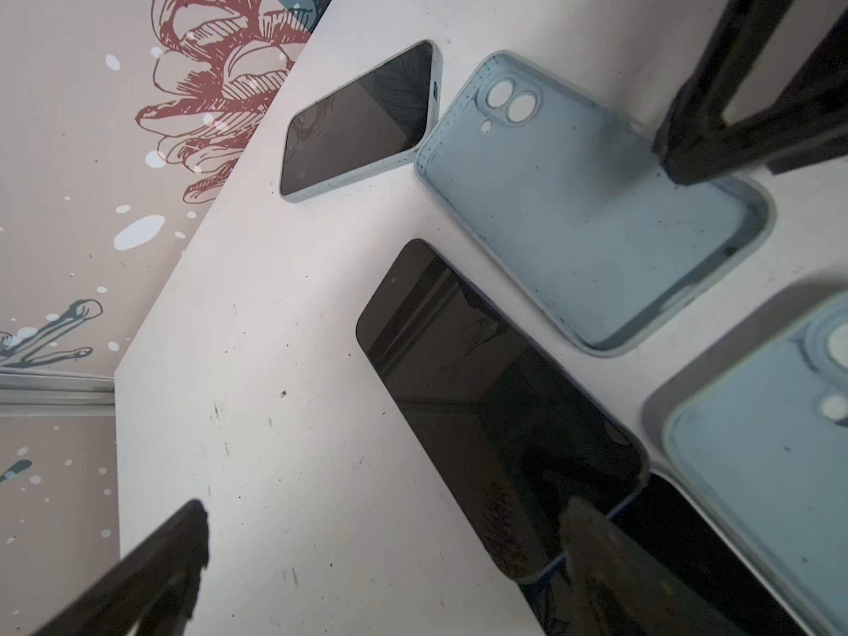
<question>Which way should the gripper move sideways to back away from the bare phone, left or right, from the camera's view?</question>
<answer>left</answer>
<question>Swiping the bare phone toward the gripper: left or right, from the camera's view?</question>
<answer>left</answer>
